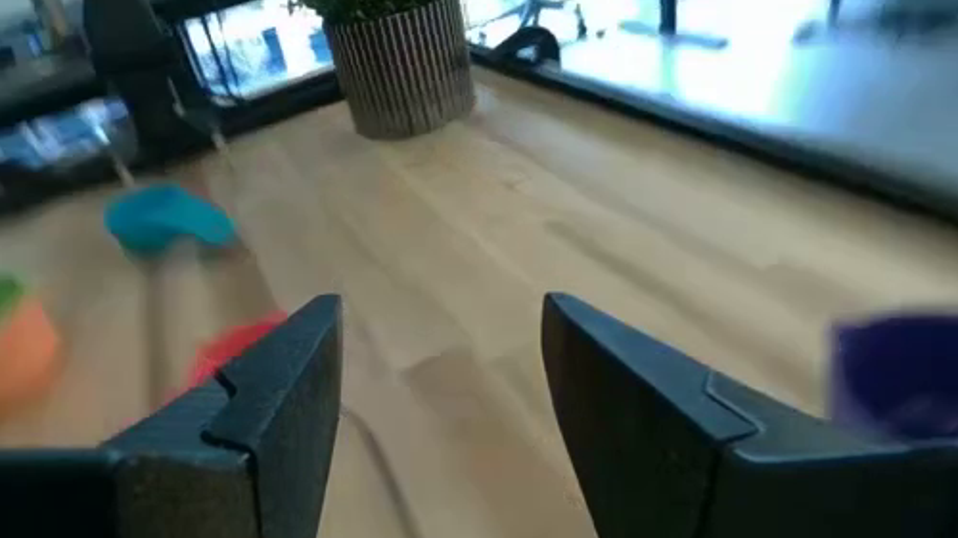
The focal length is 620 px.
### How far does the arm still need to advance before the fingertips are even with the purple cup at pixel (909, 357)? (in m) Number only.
0.094

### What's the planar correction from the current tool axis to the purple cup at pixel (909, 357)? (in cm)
right: 17.7 and down: 7.1

